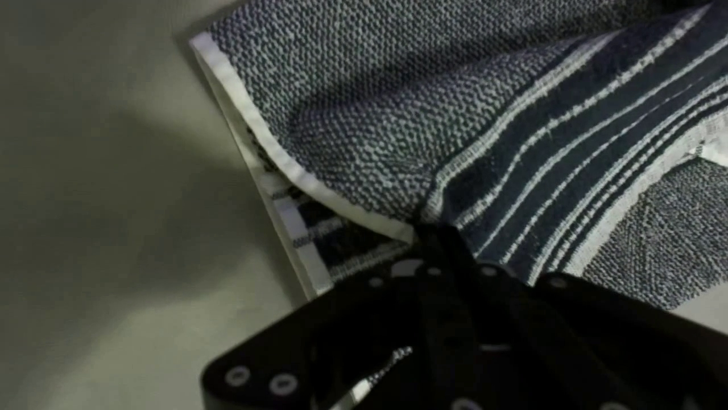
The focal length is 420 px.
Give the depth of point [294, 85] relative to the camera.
18.5 cm
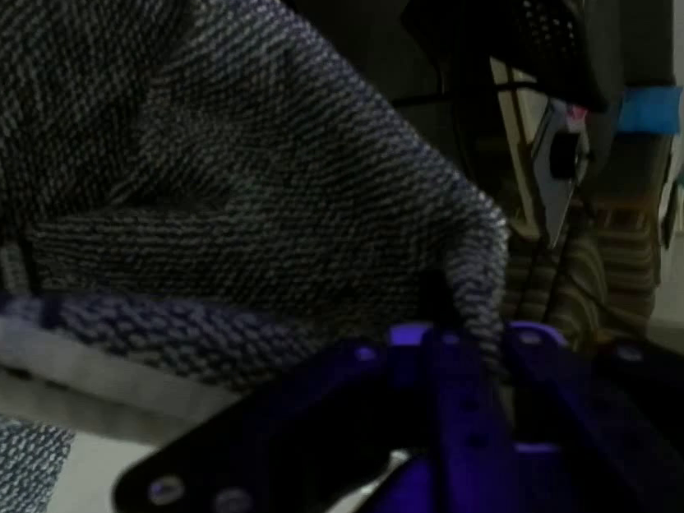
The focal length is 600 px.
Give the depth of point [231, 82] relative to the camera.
18.6 cm
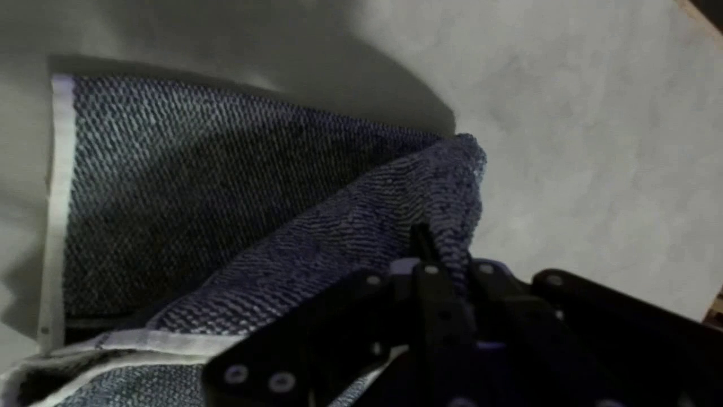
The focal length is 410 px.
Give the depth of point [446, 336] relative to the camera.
9.0 cm
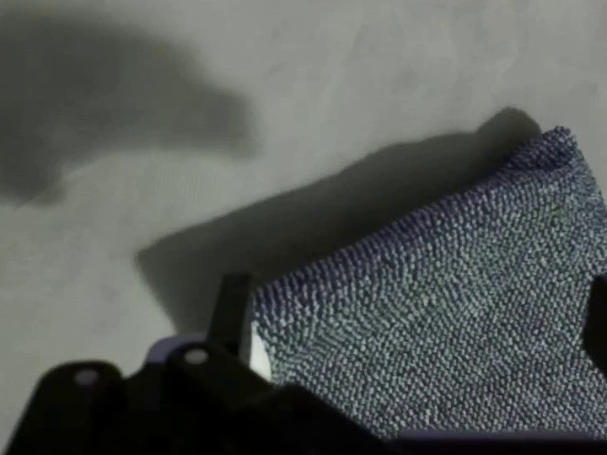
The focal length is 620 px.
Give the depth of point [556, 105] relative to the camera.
30.6 cm
